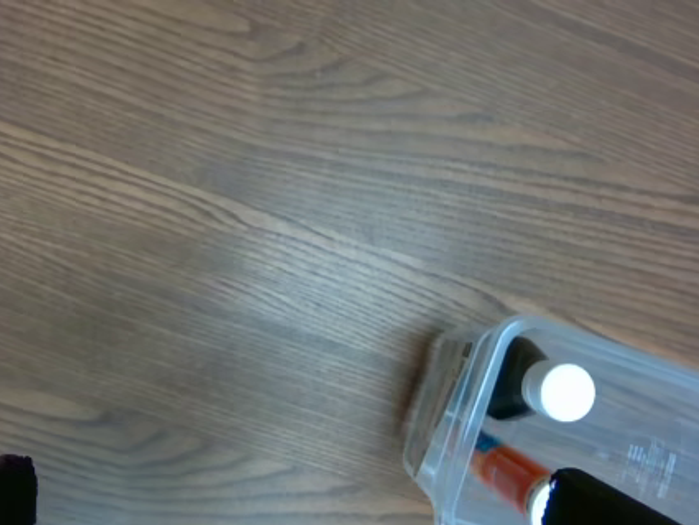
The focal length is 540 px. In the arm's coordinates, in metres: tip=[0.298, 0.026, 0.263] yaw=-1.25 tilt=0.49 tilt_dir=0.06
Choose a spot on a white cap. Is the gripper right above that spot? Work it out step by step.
White cap: at (558, 387)
Where the gripper would land: (233, 354)
Error right in the picture: about 0.160 m
Error up in the picture: about -0.007 m
Picture right, in the arm's axes = (cos(yaw), sin(yaw)) = (cos(-1.25), sin(-1.25)) = (0.315, -0.949)
Picture up, in the arm's axes = (-sin(yaw), cos(yaw)) = (0.949, 0.315)
Move = error right * picture right + error up * picture up = 0.160 * (0.315, -0.949) + (-0.007) * (0.949, 0.315) = (0.044, -0.154) m
Target = tip + move = (0.298, 0.026) + (0.044, -0.154) = (0.342, -0.128) m
Distance to move = sqrt(0.044^2 + (-0.154)^2) = 0.160 m
Lined up (within 0.02 m)? 0.160 >= 0.02, so no
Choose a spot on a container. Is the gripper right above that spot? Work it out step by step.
Container: at (683, 436)
Where the gripper would land: (233, 354)
Error right in the picture: about 0.342 m
Error up in the picture: about -0.063 m
Picture right, in the arm's axes = (cos(yaw), sin(yaw)) = (cos(-1.25), sin(-1.25)) = (0.315, -0.949)
Picture up, in the arm's axes = (-sin(yaw), cos(yaw)) = (0.949, 0.315)
Move = error right * picture right + error up * picture up = 0.342 * (0.315, -0.949) + (-0.063) * (0.949, 0.315) = (0.048, -0.344) m
Target = tip + move = (0.298, 0.026) + (0.048, -0.344) = (0.346, -0.318) m
Distance to move = sqrt(0.048^2 + (-0.344)^2) = 0.347 m
Lined up (within 0.02 m)? 0.347 >= 0.02, so no
